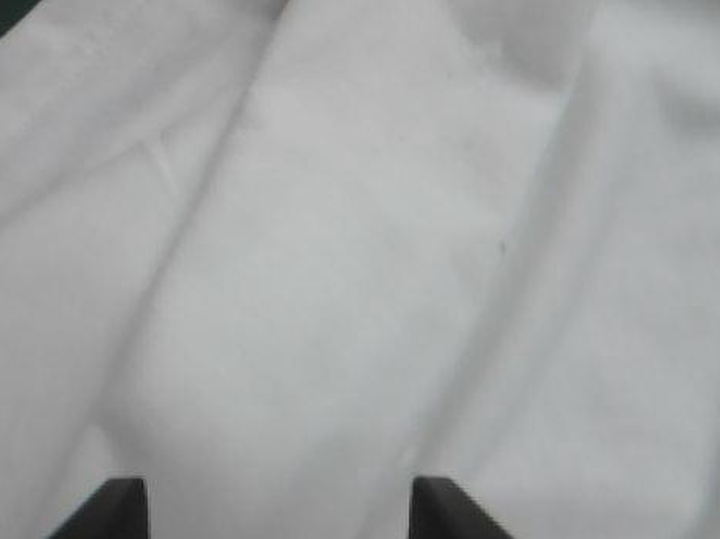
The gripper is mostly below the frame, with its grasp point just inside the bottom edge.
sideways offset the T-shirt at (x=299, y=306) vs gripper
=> Right by 0.4 centimeters
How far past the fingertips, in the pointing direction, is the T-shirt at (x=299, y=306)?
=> Roughly 5.9 centimeters
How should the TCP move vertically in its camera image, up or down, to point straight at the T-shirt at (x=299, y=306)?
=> Up
